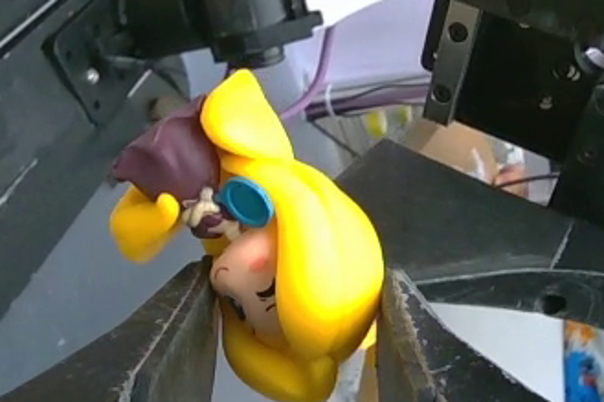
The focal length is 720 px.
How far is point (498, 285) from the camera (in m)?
0.176
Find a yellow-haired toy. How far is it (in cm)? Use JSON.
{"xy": [296, 272], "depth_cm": 12.0}
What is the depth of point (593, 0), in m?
0.168
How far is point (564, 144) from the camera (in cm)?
20.5
